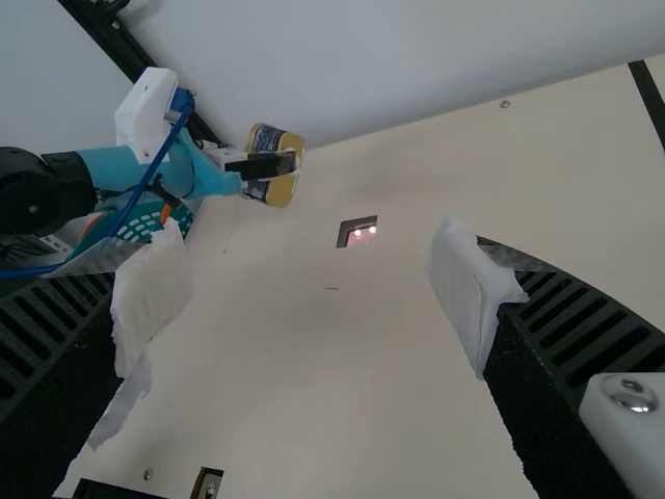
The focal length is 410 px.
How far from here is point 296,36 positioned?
0.67 metres

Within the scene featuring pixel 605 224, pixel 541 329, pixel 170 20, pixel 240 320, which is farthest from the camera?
pixel 170 20

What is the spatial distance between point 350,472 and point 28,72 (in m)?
0.95

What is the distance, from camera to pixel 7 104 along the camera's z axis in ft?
2.97

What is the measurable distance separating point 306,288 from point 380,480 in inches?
10.83

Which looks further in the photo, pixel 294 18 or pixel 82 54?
pixel 82 54

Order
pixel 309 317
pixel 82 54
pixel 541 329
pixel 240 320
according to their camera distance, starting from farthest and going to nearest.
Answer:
pixel 82 54 > pixel 240 320 > pixel 309 317 > pixel 541 329

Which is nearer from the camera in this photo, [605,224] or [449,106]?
[605,224]

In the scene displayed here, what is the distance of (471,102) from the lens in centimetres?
70.5

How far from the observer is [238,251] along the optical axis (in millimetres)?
725

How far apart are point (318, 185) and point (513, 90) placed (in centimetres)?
36.3

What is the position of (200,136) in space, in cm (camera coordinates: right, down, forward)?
(-27.9, -23.5, 85.1)

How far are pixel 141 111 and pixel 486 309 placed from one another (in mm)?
353

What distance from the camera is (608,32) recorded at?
579 mm

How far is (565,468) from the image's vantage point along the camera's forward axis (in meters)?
0.07

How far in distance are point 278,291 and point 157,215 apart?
20.05 inches

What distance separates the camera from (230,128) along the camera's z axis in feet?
2.84

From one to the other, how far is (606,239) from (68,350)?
500 mm

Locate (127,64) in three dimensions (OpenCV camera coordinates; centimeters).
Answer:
(-37.4, -33.4, 73.2)

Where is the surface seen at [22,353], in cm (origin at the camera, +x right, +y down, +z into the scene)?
(-5.4, 1.8, 7.0)

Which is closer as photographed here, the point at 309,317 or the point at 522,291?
the point at 522,291

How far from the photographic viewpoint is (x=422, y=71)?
0.68 m

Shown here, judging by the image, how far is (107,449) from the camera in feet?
1.97
